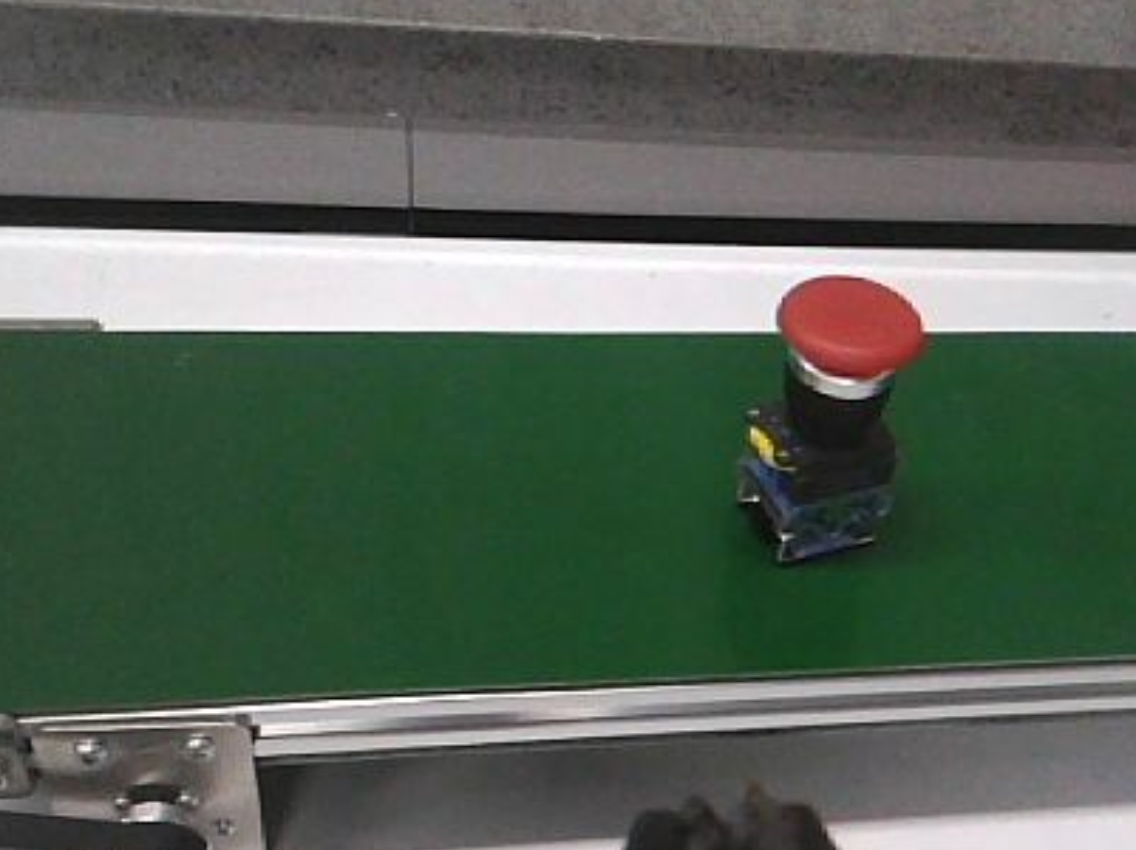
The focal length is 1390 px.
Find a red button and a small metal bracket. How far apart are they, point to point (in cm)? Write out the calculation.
Red button: at (856, 330), depth ≈ 34.7 cm
Small metal bracket: at (111, 769), depth ≈ 34.3 cm
Offset in the image plane ≈ 21.3 cm
Depth offset = 34.7 - 34.3 = 0.4 cm
Total distance = √(offset in the image plane² + depth offset²) = √(21.3² + 0.4²) = 21.3 cm
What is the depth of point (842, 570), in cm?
39.7
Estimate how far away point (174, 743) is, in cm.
34.1
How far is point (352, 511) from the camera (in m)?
0.391
